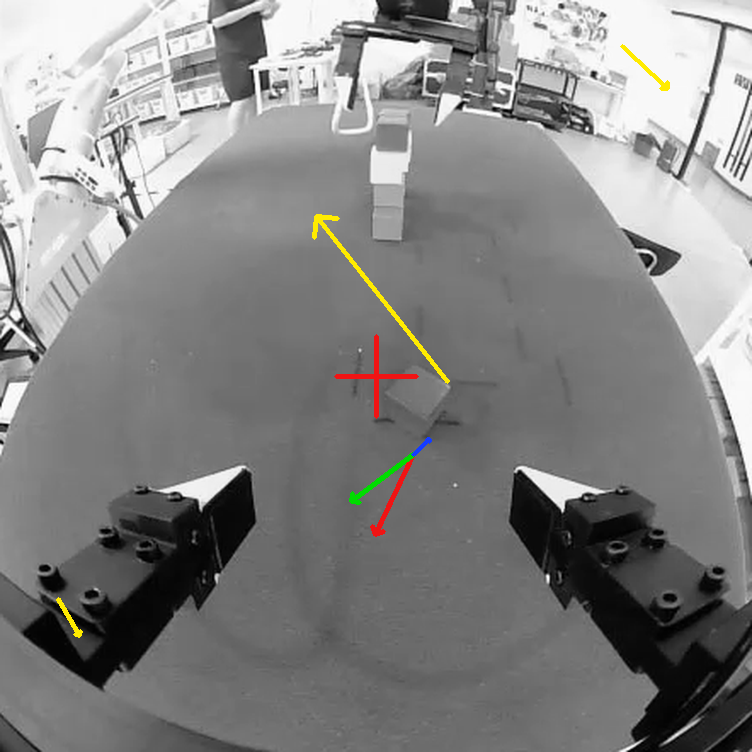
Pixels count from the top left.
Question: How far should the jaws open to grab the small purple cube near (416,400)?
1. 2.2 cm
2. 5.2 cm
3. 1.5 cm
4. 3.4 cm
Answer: 4

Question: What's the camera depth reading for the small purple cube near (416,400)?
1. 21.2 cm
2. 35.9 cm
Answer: 1

